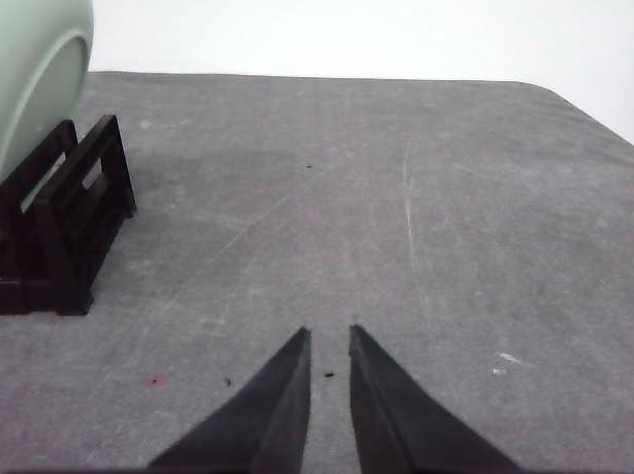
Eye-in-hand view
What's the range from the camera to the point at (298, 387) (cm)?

9.5 centimeters

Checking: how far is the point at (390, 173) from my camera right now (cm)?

45.1 centimeters

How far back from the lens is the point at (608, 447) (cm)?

22.4 centimeters

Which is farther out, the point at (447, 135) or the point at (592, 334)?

the point at (447, 135)

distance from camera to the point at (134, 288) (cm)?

30.3 centimeters

